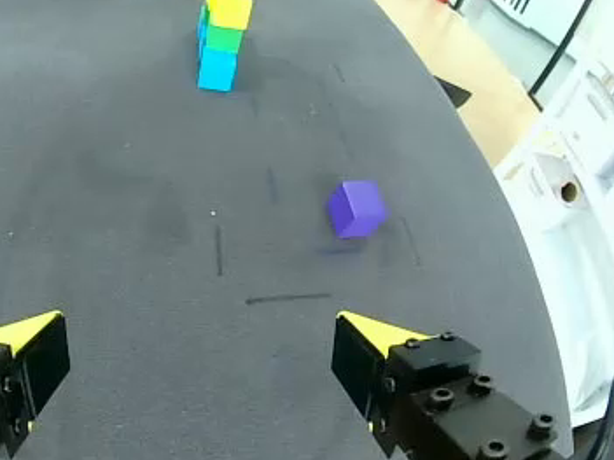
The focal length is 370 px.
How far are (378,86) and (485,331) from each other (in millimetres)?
289

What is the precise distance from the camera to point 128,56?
0.979 ft

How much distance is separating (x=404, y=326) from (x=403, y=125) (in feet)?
0.727

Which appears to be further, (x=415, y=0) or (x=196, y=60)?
(x=415, y=0)

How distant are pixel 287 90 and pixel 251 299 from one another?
21.8cm

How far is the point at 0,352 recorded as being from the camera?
0.181 feet

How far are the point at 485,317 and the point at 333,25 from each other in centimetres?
41.7

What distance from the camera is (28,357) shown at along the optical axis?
6.5 cm

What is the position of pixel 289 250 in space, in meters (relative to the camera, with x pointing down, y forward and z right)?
(0.014, 0.249, -0.012)

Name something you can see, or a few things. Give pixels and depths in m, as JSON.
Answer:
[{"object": "purple cube", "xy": [355, 205], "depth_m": 0.258}]

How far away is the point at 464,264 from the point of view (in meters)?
0.303

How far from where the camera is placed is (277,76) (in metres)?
0.353

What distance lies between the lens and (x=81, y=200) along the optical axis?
0.209 metres

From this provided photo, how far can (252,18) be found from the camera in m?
0.411

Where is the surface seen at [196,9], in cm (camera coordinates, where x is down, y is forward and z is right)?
(-27.2, 38.3, -12.4)

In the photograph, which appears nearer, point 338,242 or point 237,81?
point 338,242

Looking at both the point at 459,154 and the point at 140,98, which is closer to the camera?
the point at 140,98

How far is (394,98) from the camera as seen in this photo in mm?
405
